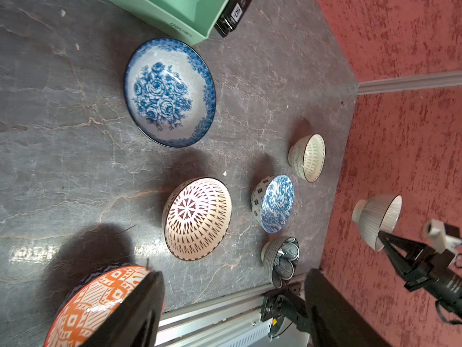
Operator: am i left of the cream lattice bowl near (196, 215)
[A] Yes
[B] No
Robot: B
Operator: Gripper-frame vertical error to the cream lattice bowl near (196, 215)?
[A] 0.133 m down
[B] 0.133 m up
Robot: A
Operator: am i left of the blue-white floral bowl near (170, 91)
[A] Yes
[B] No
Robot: B
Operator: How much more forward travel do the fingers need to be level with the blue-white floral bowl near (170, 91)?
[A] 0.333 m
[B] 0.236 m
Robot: B
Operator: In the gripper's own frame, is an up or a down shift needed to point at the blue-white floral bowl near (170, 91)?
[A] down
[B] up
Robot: B
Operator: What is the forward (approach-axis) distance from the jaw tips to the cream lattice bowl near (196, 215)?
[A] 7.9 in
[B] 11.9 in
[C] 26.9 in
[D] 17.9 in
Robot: A
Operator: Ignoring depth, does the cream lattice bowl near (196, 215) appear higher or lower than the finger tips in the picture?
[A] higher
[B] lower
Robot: A
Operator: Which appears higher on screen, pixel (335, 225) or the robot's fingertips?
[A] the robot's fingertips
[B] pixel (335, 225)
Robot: B
